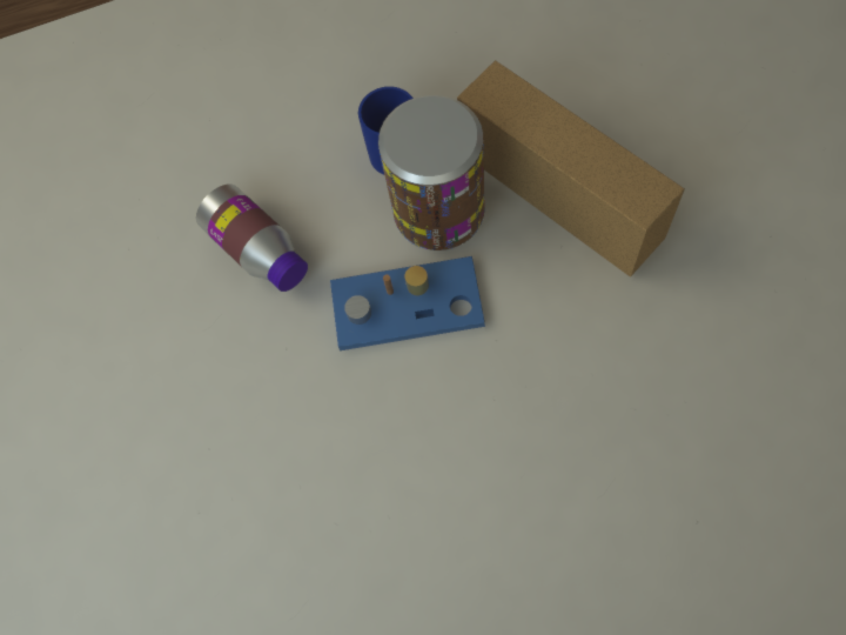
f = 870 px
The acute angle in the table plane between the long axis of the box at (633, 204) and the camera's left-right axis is 43°.
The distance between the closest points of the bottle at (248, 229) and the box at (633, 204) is 16 cm.
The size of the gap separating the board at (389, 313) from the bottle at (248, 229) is 2 cm.
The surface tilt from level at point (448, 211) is 90°.
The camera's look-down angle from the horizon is 67°.
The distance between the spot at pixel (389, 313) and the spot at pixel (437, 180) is 12 cm.
